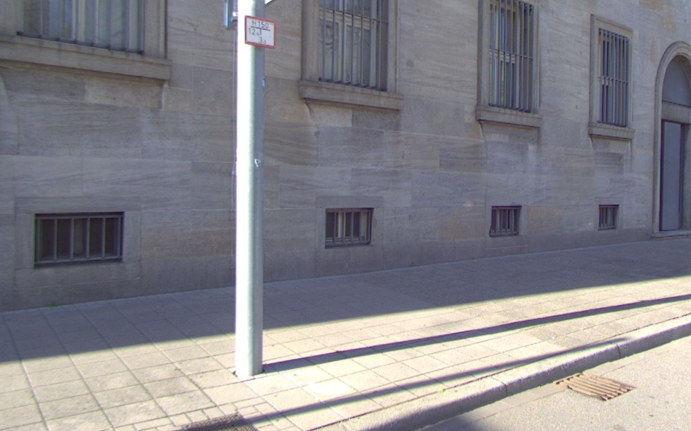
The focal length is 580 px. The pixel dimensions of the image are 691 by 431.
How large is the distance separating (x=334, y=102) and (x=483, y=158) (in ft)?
10.1

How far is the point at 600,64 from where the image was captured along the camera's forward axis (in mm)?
11434

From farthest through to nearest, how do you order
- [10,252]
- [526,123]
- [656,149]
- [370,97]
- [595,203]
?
[656,149] → [595,203] → [526,123] → [370,97] → [10,252]

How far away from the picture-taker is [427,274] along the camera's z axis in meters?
8.12

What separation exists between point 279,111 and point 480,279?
11.3 feet

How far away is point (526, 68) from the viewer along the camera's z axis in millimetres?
10266

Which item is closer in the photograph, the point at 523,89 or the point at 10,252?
the point at 10,252

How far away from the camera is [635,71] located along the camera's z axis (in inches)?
479

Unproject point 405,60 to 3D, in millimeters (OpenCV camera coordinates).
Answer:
(923, -2257, 8631)

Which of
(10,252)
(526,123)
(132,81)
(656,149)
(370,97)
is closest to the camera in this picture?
(10,252)

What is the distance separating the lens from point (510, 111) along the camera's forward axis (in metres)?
9.83

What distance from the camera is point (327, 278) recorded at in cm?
773

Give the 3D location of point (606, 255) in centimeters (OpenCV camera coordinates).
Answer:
(474, 71, 1002)

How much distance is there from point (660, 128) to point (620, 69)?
1.87 meters

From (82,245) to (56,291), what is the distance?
55 cm

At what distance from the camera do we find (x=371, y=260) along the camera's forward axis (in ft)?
27.7

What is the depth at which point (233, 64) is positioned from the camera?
23.6 ft

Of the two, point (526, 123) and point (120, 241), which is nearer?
point (120, 241)

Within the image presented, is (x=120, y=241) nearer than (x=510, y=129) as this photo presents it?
Yes

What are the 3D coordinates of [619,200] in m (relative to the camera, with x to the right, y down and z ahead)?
(6.02, -0.30, 12.06)

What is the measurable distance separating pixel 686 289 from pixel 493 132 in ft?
12.9

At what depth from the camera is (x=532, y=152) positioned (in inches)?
407

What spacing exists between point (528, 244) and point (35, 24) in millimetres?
8024
